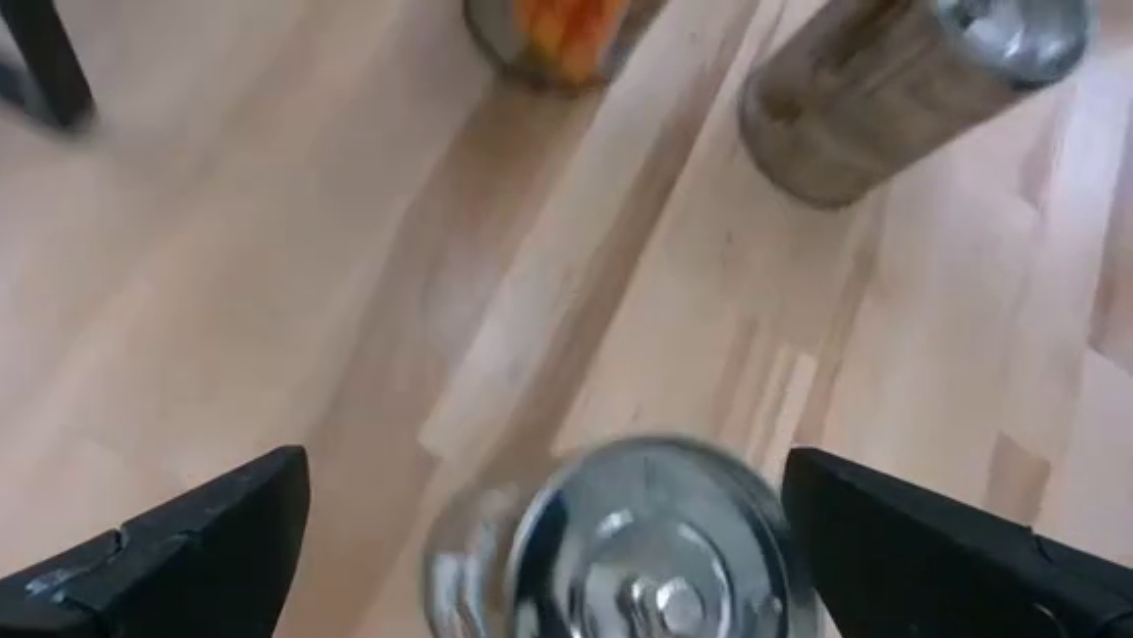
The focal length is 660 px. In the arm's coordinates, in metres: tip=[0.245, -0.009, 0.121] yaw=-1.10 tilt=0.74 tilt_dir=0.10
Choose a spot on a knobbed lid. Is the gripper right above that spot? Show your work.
Knobbed lid: at (665, 628)
Spot straight below the gripper: (407, 543)
Offset right in the image ≈ 0.040 m
Offset up in the image ≈ -0.024 m
Image right, in the arm's axes = (cos(yaw), sin(yaw)) = (cos(-1.10), sin(-1.10)) = (0.454, -0.891)
Image up, in the arm's axes = (-sin(yaw), cos(yaw)) = (0.891, 0.454)
Move = offset right × image right + offset up × image up = 0.040 × (0.454, -0.891) + (-0.024) × (0.891, 0.454) = (-0.003, -0.047) m
Goal = tip + move = (0.245, -0.009) + (-0.003, -0.047) = (0.242, -0.056) m
Distance to move = √((-0.003)² + (-0.047)²) = 0.047 m
Lined up (within 0.02 m)? 0.047 ≥ 0.02, so no
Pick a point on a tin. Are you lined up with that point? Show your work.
Tin: at (895, 72)
Spot straight below the gripper: (407, 543)
Offset right in the image ≈ 0.146 m
Offset up in the image ≈ 0.152 m
Image right, in the arm's axes = (cos(yaw), sin(yaw)) = (cos(-1.10), sin(-1.10)) = (0.454, -0.891)
Image up, in the arm's axes = (-sin(yaw), cos(yaw)) = (0.891, 0.454)
Move = offset right × image right + offset up × image up = 0.146 × (0.454, -0.891) + 0.152 × (0.891, 0.454) = (0.202, -0.061) m
Goal = tip + move = (0.245, -0.009) + (0.202, -0.061) = (0.447, -0.070) m
Distance to move = √(0.202² + (-0.061)²) = 0.211 m
Lined up (within 0.02 m)? 0.211 ≥ 0.02, so no
